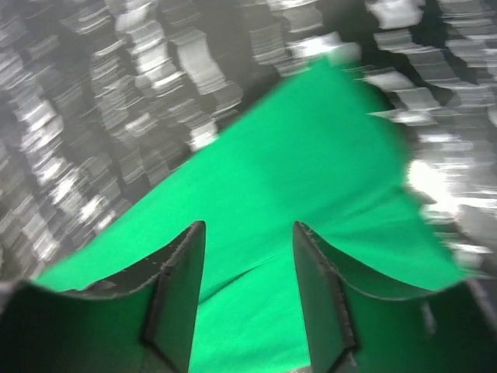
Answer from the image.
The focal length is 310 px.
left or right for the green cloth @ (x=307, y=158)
right

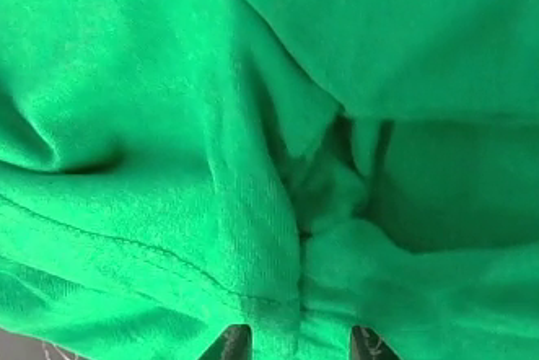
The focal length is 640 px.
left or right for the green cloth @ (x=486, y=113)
right

